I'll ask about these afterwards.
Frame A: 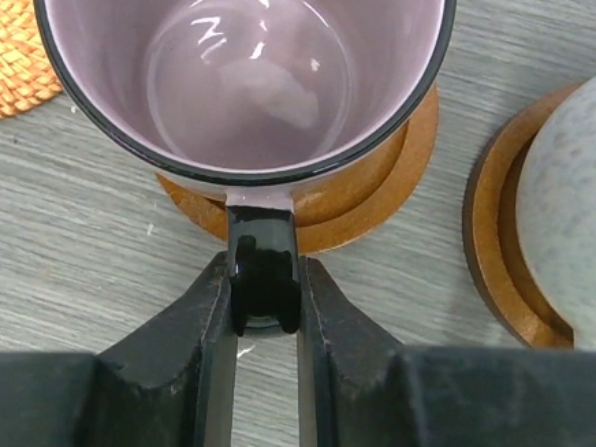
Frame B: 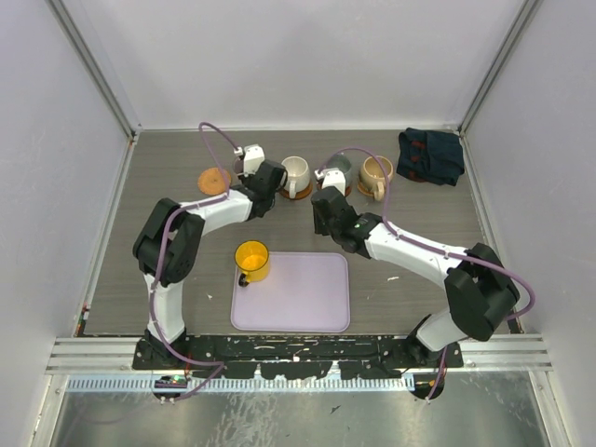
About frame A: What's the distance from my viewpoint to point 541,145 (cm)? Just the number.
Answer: 16.1
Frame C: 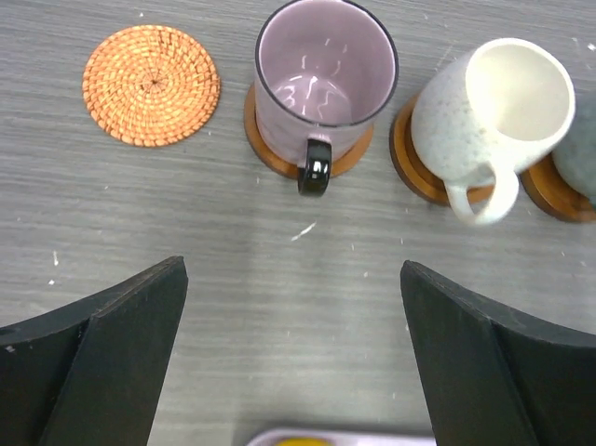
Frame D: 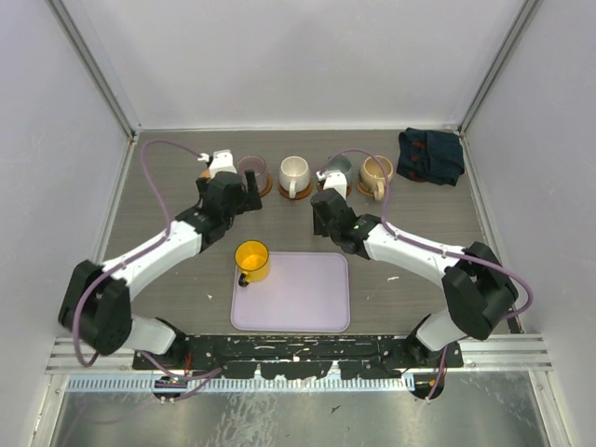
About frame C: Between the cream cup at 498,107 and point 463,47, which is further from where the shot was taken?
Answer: point 463,47
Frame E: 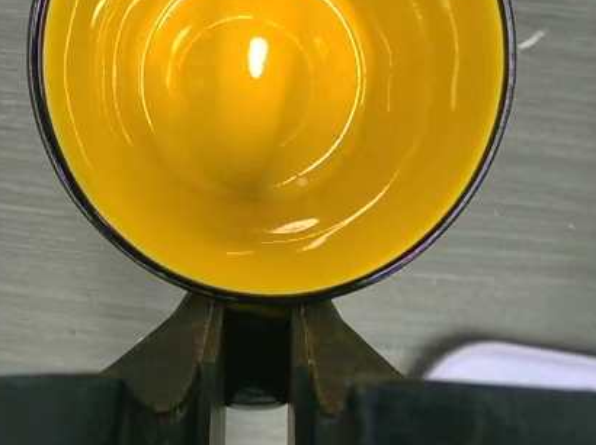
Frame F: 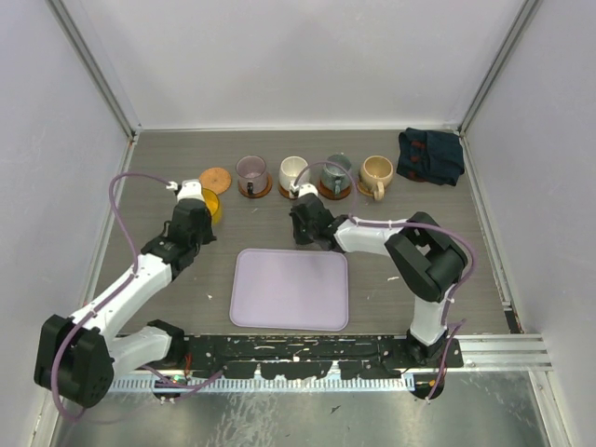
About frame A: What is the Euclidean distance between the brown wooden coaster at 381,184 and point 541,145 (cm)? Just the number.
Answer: 5.4
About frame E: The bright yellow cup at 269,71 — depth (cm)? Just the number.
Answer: 13.1
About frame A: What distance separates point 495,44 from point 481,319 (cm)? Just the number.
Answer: 10.6
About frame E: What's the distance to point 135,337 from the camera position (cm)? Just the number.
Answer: 24.6
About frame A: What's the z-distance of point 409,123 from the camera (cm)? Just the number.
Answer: 19.4
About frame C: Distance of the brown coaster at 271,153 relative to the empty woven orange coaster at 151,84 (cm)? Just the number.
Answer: 11.3
